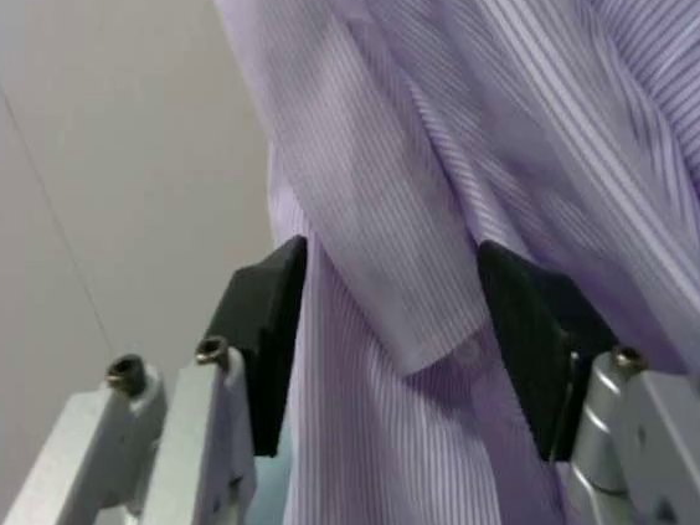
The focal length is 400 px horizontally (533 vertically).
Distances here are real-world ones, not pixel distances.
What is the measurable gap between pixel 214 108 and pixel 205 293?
0.723 feet

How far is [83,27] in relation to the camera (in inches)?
24.15

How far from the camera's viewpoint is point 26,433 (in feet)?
1.60

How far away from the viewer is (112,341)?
530mm

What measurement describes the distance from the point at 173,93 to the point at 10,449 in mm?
410

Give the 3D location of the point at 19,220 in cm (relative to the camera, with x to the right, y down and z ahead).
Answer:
(-43.9, -4.2, 54.2)

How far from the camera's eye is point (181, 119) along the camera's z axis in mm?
619

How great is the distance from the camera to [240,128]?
0.63m

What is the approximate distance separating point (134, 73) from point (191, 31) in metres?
0.10

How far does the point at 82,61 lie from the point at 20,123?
0.11m

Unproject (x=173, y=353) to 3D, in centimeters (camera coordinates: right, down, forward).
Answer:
(-23.7, 9.1, 54.4)

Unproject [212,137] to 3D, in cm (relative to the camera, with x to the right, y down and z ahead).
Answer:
(-20.9, -14.4, 62.3)

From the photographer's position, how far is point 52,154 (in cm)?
57.2

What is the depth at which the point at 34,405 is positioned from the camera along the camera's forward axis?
495mm

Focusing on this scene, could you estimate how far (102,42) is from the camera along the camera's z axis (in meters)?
0.62

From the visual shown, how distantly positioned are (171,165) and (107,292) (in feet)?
0.53

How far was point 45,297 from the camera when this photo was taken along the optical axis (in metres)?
0.53

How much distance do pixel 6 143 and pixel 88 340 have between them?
240 millimetres
